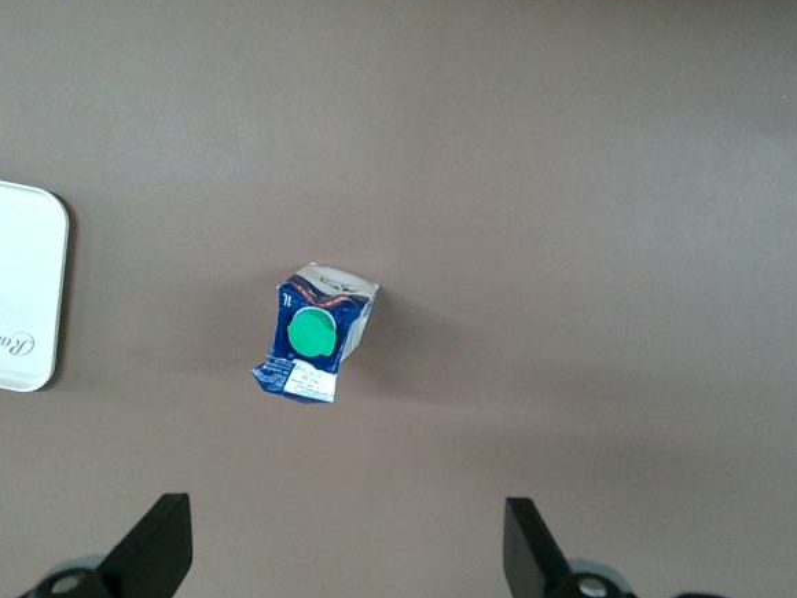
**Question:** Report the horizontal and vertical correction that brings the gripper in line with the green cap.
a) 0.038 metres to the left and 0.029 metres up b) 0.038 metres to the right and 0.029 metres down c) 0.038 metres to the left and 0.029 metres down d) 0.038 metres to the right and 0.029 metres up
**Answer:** a) 0.038 metres to the left and 0.029 metres up

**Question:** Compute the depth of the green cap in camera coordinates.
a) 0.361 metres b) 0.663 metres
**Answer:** a) 0.361 metres

